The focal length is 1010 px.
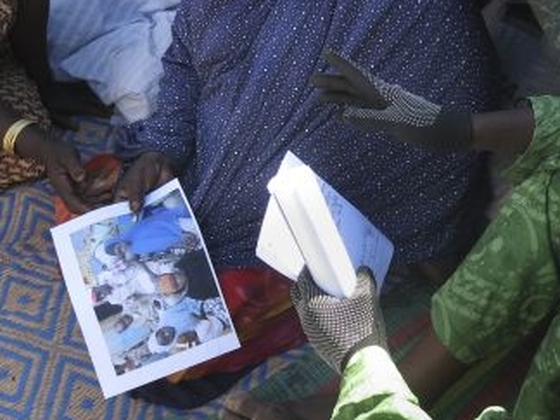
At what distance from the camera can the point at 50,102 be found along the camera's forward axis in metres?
3.44

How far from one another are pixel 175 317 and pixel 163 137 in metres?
0.57

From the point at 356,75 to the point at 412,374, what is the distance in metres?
0.66

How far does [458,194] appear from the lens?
2.62 meters

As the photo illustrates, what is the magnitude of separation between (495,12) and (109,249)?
4.45ft

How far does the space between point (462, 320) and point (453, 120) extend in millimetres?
460

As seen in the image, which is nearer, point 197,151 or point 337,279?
point 337,279

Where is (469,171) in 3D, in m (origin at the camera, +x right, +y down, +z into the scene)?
(0.50, -0.10, 2.63)

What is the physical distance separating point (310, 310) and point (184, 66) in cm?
130

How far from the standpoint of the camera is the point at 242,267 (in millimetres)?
2681

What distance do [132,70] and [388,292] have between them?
1151mm

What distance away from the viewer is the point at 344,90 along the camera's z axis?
2231 mm

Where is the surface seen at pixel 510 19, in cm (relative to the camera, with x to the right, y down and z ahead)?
(69, -56, 300)

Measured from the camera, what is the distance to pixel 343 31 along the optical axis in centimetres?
261

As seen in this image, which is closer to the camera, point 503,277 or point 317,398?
point 503,277

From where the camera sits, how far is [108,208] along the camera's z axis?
106 inches

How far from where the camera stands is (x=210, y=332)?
254 centimetres

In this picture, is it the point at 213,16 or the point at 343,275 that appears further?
the point at 213,16

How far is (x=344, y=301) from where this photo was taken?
1792 mm

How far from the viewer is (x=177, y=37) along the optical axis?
2.96 m

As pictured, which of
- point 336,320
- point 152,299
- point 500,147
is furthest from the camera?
point 152,299

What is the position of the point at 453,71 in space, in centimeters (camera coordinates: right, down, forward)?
(44, -35, 255)

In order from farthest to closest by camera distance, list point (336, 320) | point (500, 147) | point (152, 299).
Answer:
point (152, 299) > point (500, 147) > point (336, 320)
